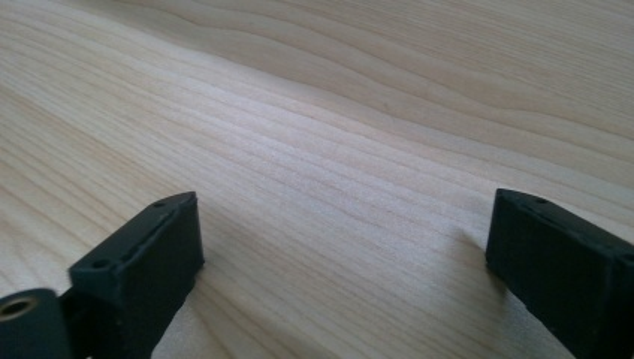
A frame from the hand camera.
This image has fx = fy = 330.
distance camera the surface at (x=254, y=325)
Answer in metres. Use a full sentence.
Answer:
Looking through the camera, the surface at (x=254, y=325) is about 0.095m away.
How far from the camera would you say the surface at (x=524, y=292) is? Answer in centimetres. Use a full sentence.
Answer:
The surface at (x=524, y=292) lies at roughly 7.5cm from the camera.
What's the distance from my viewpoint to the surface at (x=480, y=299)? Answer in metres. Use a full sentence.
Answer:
Relative to the camera, the surface at (x=480, y=299) sits at a depth of 0.098m.
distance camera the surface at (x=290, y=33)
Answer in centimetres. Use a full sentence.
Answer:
The surface at (x=290, y=33) lies at roughly 15.0cm from the camera.
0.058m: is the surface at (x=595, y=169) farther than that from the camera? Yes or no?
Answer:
Yes
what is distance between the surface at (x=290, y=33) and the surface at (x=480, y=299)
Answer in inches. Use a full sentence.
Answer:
The surface at (x=290, y=33) and the surface at (x=480, y=299) are 5.2in apart.
